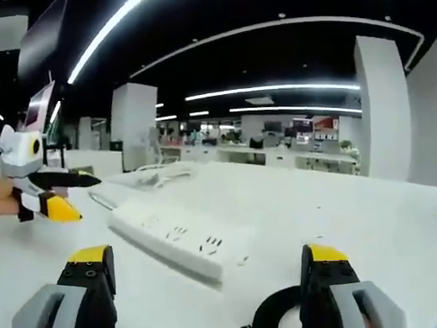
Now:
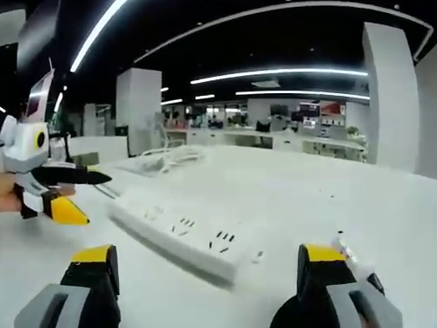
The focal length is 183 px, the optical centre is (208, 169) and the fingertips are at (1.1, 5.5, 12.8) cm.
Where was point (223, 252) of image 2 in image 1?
[212, 255]
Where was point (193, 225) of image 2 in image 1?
[185, 232]
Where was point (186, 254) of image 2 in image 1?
[178, 257]
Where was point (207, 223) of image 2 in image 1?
[198, 230]
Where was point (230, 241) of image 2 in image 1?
[218, 245]
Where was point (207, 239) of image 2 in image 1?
[197, 244]
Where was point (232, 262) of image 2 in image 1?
[220, 264]
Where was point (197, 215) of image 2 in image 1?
[190, 223]
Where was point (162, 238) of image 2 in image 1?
[156, 244]
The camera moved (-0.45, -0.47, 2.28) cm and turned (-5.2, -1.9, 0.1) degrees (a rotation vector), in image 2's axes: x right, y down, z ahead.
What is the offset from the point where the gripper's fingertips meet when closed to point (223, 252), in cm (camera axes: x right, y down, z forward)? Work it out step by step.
In image 1: (212, 255)
Lens distortion: small
With the camera's turn undone = (212, 255) rotated by (5.2, 1.9, -0.1) degrees = (218, 236)
Shift in y = 236 − 252 = -16 px
Pixels from centre = 236 − 169 = 67 px
Depth = (focal length × move down − pixels from centre × move ahead) / shift = (183 × (-0.47) − 67 × 2.28) / (-16) = (-86.01 − 152.76) / (-16) = -238.77 / (-16) = 14.9 cm
Right of the camera ≈ 1.4 cm
Down from the camera ≈ 7.4 cm
From the fingertips = (right, down, depth) − fingertips = (1.4, 7.4, 14.9) − (1.1, 5.5, 12.8) = (0.3, 1.9, 2.1) cm
Would the fingertips close on that exact spot? no
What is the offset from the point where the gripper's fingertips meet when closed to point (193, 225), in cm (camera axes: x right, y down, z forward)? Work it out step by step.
In image 1: (185, 232)
Lens distortion: small
With the camera's turn undone = (185, 232) rotated by (5.2, 1.9, -0.1) degrees = (192, 214)
Shift in y = 214 − 225 = -11 px
Pixels from centre = 214 − 169 = 45 px
Depth = (focal length × move down − pixels from centre × move ahead) / shift = (183 × (-0.47) − 45 × 2.28) / (-11) = (-86.01 − 102.6) / (-11) = -188.61 / (-11) = 17.1 cm
Right of the camera ≈ -1.4 cm
Down from the camera ≈ 5.5 cm
From the fingertips = (right, down, depth) − fingertips = (-1.4, 5.5, 17.1) − (1.1, 5.5, 12.8) = (-2.5, 0.0, 4.3) cm
Would the fingertips close on that exact spot? no
